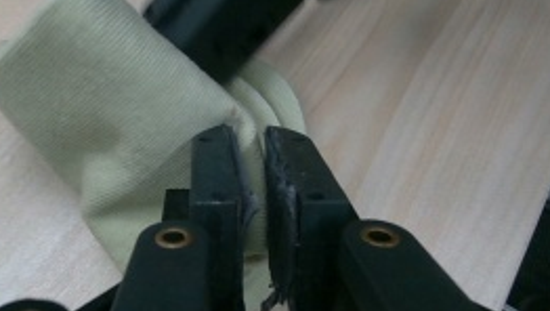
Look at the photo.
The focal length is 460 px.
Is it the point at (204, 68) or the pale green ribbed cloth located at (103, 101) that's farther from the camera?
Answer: The point at (204, 68) is more distant.
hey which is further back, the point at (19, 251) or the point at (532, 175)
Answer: I think the point at (532, 175).
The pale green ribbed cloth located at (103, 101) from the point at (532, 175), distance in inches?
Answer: Best guess: 5.4 inches.
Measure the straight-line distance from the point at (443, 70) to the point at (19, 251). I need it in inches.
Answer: approx 5.9 inches
